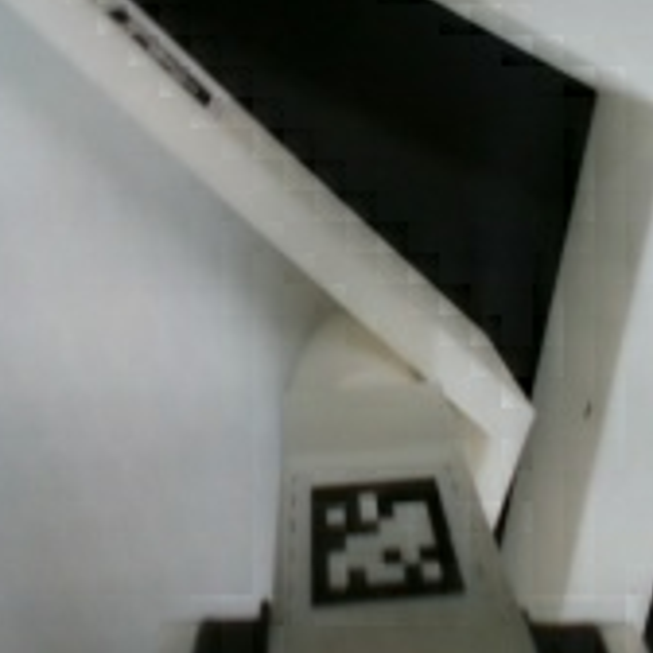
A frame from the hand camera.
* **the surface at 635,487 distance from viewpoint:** 131 millimeters
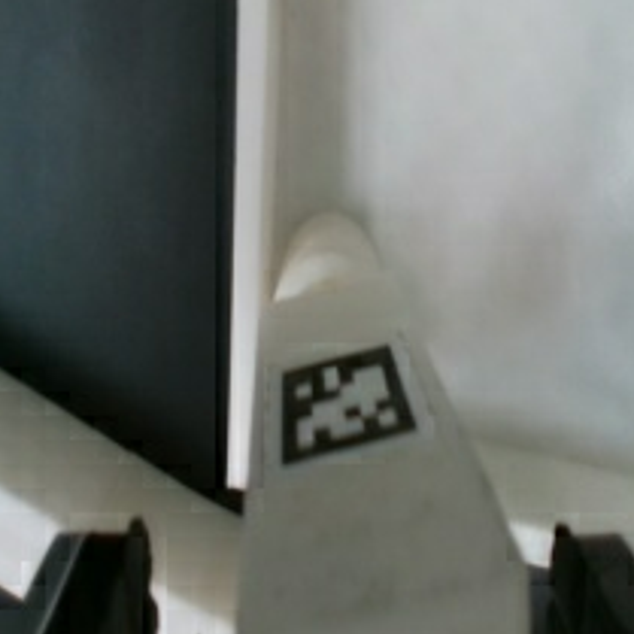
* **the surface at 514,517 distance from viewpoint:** 140 millimeters
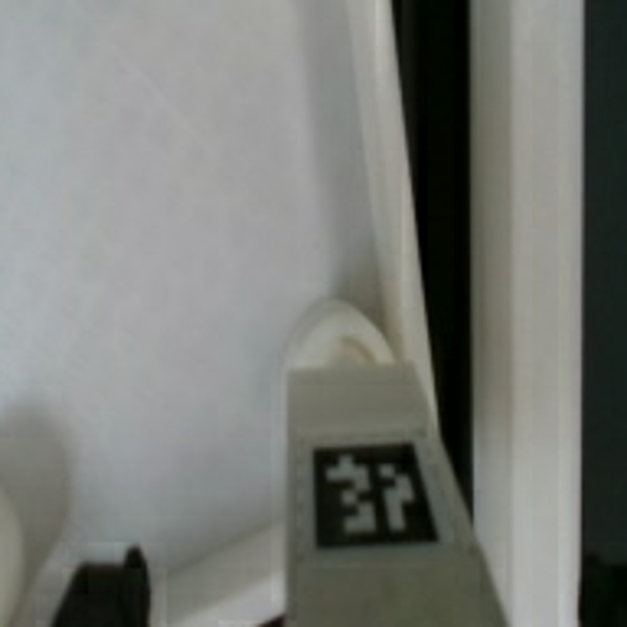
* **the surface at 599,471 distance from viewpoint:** 176 millimeters
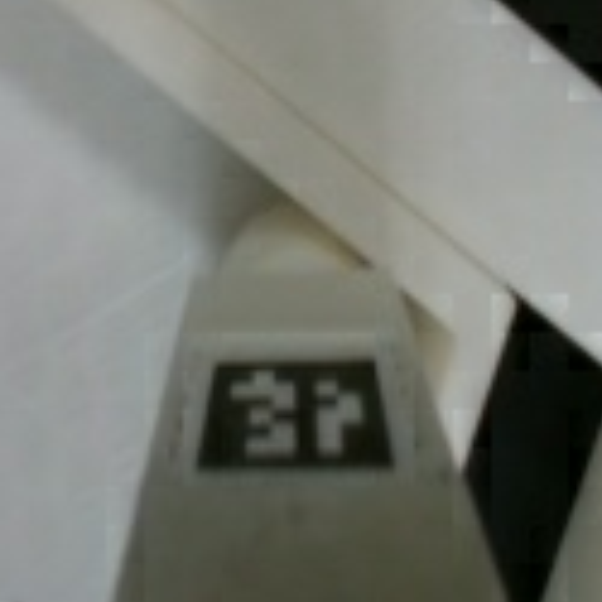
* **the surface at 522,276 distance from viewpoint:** 122 millimeters
